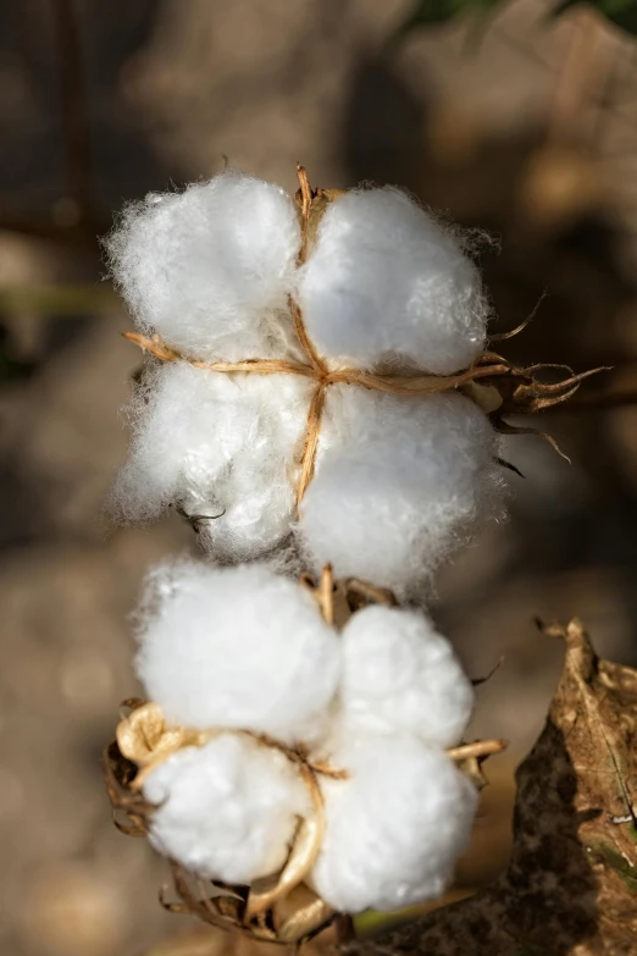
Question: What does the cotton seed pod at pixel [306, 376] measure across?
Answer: 7.7 cm

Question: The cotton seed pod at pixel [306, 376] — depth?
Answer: 29.1 cm

